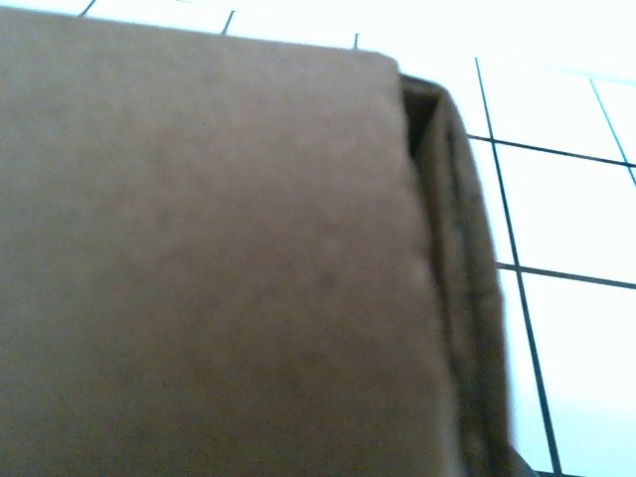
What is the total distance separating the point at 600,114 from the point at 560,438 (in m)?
0.252

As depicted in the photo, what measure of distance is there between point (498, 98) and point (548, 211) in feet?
0.339

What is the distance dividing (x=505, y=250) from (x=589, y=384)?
76 millimetres

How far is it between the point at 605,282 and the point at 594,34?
24.1cm

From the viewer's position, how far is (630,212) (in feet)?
0.817

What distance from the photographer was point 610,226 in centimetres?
24.1

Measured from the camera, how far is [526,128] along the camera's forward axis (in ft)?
0.915

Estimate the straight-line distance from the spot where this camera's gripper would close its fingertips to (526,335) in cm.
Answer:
14.4

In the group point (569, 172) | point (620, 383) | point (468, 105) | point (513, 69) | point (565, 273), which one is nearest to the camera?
point (620, 383)

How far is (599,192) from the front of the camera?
0.255m

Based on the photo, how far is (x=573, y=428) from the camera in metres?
0.173

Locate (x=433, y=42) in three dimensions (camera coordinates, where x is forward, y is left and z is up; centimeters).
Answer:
(32.3, -9.6, 16.6)

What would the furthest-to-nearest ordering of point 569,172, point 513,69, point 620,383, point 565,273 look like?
point 513,69, point 569,172, point 565,273, point 620,383

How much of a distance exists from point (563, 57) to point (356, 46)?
0.189m

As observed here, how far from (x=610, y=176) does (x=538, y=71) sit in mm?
113

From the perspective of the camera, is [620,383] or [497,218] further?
[497,218]

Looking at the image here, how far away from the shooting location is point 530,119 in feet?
0.935

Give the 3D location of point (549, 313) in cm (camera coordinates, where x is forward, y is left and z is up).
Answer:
(20.2, -12.0, -3.7)

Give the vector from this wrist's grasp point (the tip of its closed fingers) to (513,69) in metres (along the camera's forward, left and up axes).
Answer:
(0.223, -0.157, 0.176)

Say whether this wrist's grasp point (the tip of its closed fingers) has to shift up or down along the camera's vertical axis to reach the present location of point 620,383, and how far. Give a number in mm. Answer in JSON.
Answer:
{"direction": "down", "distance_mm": 33}

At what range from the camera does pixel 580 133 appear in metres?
0.285

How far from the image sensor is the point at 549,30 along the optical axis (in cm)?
33.1

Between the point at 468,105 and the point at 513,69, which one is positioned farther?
the point at 513,69

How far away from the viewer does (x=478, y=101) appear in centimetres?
28.7

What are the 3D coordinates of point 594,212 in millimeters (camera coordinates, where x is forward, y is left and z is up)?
(245, -174, 19)

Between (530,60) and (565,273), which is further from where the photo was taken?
(530,60)
